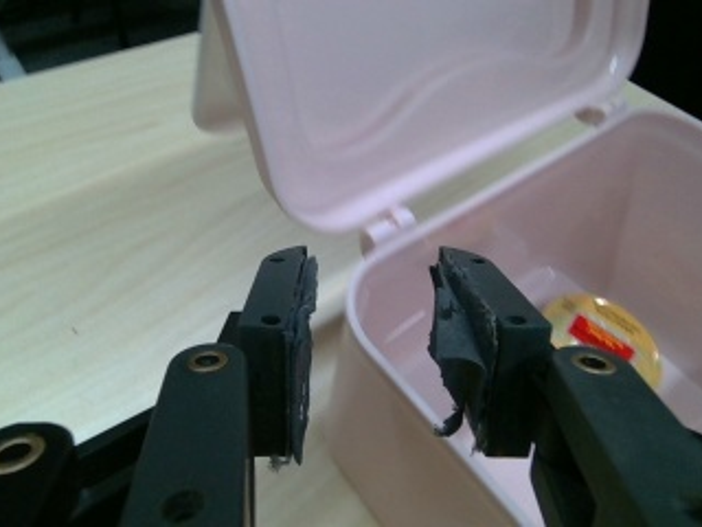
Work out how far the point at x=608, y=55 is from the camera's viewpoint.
0.263 m.
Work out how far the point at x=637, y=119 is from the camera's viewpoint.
0.250 m.
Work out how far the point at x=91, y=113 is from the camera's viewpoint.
0.378 m.
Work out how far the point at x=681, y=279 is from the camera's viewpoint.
0.276 m.
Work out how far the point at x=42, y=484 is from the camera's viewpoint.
0.052 m.
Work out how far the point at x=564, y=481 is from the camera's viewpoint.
0.067 m.
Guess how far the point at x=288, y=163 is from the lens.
0.175 m.
